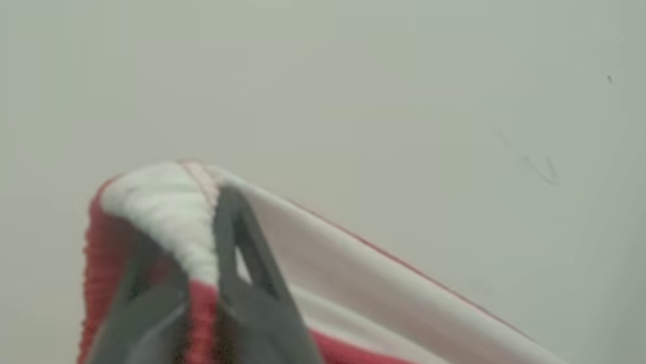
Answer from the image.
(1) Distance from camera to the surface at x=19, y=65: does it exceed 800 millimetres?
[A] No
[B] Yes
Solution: [A]
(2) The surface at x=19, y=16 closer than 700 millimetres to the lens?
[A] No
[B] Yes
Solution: [B]
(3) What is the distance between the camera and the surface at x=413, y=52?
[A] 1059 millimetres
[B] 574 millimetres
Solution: [B]
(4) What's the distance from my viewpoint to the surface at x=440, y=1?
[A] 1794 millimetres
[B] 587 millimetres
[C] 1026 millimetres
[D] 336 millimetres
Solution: [B]
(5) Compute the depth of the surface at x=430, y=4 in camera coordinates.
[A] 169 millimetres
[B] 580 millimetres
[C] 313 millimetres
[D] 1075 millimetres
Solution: [B]
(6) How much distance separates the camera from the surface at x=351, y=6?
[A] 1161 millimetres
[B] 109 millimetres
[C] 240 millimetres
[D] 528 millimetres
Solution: [D]
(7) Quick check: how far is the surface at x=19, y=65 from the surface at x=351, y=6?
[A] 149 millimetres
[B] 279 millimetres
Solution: [B]
